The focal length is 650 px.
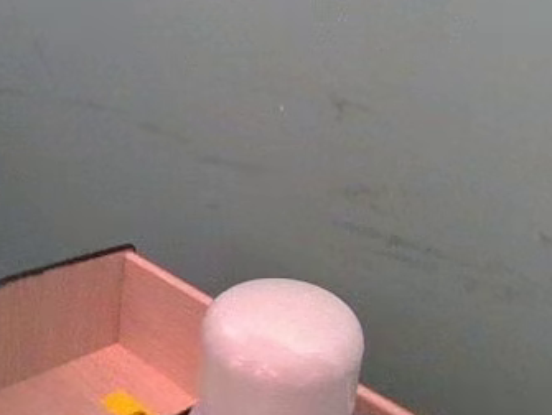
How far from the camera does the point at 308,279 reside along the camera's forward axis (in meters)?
0.356

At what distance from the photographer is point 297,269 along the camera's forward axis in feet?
1.176

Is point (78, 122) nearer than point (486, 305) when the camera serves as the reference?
No

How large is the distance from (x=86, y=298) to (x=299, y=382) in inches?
8.44

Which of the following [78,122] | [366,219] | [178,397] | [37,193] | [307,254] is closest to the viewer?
[178,397]

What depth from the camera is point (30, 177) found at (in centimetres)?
46.4

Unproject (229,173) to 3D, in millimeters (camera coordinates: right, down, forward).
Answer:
(-26, -19, 368)

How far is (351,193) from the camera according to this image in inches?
13.00

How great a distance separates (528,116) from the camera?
0.279 meters

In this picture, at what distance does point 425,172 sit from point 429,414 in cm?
12.7

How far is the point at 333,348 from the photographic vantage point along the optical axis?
0.123 metres

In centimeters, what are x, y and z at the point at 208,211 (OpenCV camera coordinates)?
(-4.0, 0.3, 38.2)

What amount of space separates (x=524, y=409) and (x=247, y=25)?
9.17 inches

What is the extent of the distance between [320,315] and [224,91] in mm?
245

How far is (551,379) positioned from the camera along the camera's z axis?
29.9 cm

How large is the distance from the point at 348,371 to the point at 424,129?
198mm

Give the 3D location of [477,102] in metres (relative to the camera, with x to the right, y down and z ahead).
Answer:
(0.086, -0.045, 0.288)

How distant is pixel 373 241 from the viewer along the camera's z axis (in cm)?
33.0

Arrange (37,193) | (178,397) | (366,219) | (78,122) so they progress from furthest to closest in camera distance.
(37,193) > (78,122) > (366,219) > (178,397)

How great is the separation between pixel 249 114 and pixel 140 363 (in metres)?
0.143

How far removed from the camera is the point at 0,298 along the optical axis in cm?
27.2

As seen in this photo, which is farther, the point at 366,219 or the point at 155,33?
the point at 155,33
